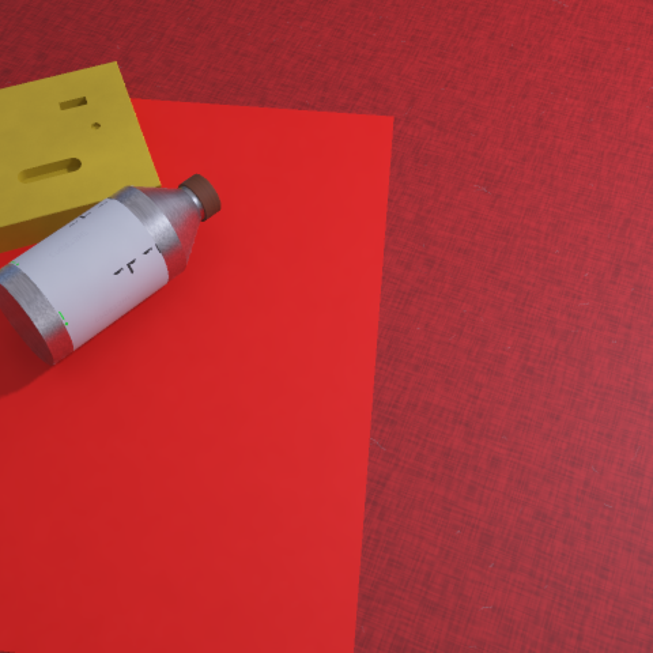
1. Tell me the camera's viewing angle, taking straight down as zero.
about 34°
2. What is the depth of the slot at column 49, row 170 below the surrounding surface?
about 1 cm
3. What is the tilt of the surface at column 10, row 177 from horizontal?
about 1°
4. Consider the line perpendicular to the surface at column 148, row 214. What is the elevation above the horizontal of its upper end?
about 71°
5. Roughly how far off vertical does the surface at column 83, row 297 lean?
about 38°
